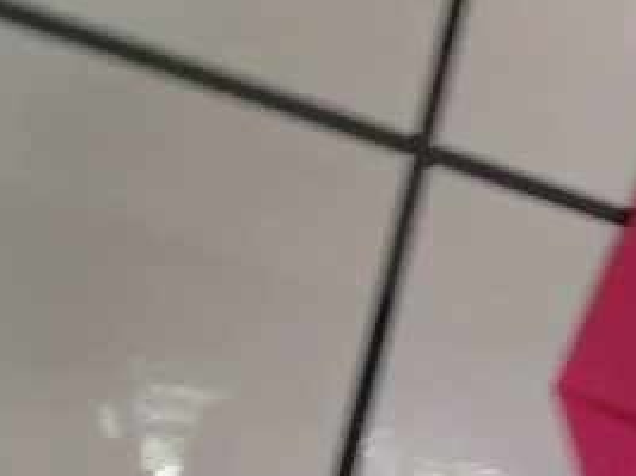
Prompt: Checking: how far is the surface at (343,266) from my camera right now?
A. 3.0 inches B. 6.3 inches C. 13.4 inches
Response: B

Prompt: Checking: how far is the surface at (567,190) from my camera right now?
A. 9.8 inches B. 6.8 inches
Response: B

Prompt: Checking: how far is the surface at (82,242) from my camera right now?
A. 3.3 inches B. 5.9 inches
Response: B

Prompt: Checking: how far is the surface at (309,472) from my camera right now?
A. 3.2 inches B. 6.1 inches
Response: B

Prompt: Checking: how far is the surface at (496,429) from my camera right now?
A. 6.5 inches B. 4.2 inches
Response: A

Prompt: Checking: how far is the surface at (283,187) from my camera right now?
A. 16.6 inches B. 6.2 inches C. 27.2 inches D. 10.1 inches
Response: B

